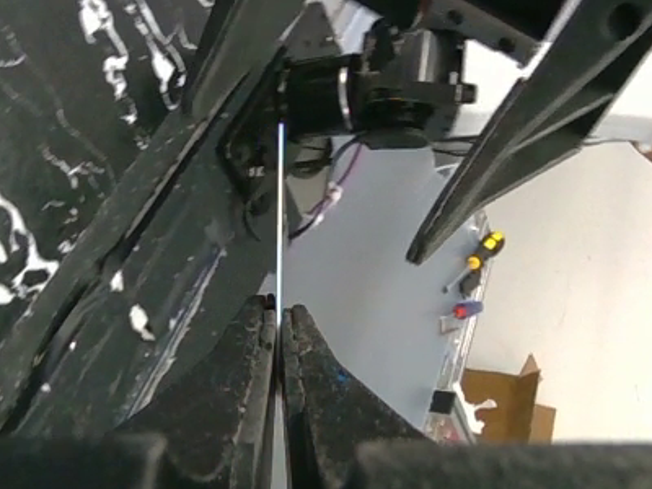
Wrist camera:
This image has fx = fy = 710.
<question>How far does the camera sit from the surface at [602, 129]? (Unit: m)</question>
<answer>0.476</answer>
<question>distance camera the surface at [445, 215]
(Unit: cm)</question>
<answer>19.5</answer>
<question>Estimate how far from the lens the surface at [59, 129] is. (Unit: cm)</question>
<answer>36.5</answer>
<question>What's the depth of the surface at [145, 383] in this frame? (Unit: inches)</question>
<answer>17.0</answer>
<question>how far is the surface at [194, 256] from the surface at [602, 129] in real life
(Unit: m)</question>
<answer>0.285</answer>
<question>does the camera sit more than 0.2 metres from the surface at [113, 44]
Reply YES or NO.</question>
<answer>YES</answer>
